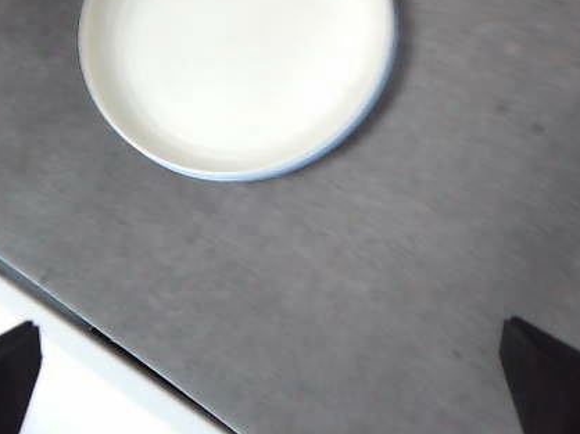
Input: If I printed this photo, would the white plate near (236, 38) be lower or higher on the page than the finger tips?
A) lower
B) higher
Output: B
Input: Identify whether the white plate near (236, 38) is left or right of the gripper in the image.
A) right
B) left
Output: B
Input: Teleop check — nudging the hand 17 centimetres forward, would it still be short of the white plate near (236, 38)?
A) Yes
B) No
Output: A
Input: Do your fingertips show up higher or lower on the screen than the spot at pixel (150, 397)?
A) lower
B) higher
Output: B
